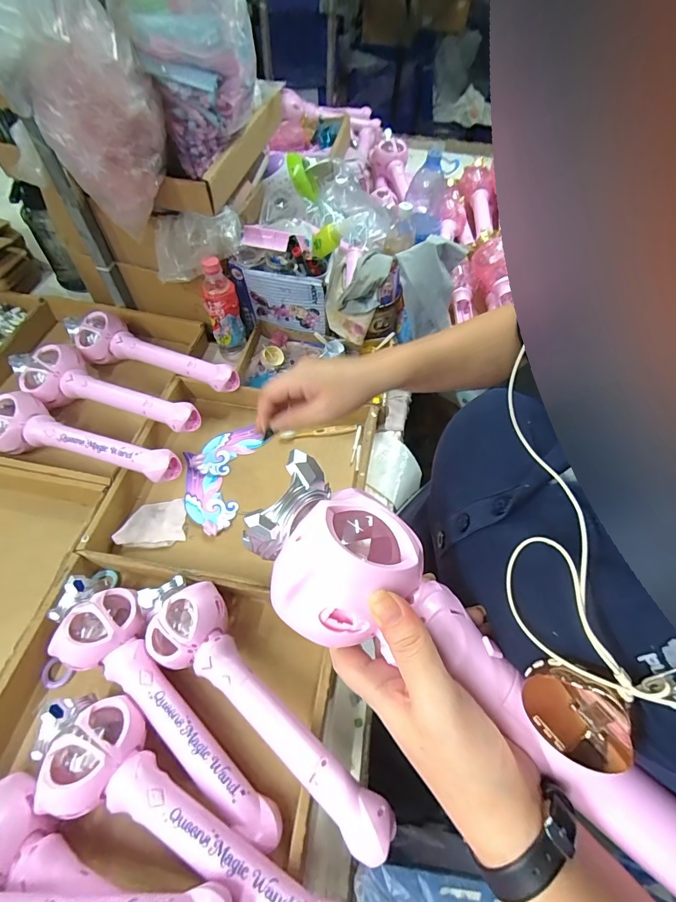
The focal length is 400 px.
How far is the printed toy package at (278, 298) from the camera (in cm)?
79.2
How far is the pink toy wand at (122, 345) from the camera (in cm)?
75.6
